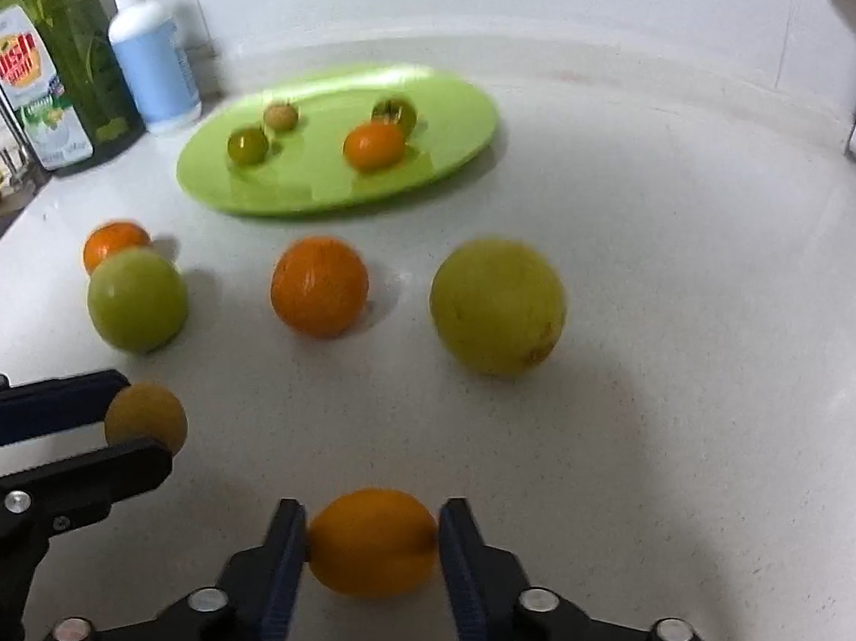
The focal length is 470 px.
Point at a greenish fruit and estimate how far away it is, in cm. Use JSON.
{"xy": [498, 304], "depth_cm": 14.4}
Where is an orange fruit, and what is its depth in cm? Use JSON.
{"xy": [371, 544], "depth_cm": 11.3}
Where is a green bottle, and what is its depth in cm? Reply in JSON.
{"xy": [62, 71], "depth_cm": 26.9}
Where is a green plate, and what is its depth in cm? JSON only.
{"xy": [303, 177], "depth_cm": 26.8}
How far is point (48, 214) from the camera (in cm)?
32.9
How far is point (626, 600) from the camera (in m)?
0.124
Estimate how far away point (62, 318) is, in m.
0.238
